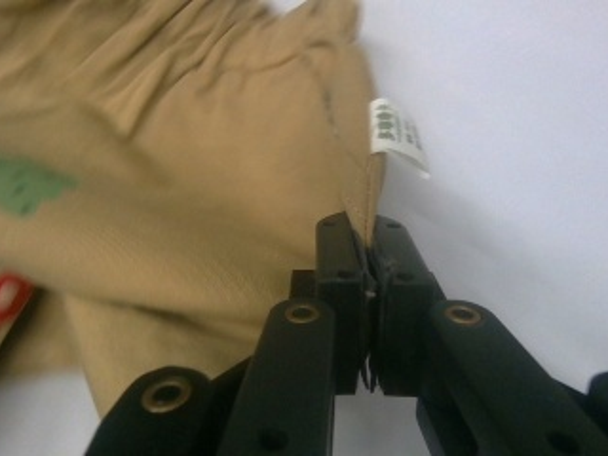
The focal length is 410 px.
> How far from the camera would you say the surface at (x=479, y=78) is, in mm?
197 millimeters
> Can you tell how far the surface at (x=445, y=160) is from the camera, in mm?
178 millimeters
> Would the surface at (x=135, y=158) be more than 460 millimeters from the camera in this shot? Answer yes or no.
no
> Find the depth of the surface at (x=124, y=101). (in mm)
209 millimeters
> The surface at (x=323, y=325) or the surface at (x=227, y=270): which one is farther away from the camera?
the surface at (x=227, y=270)
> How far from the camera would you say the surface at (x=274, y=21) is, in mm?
229 millimeters
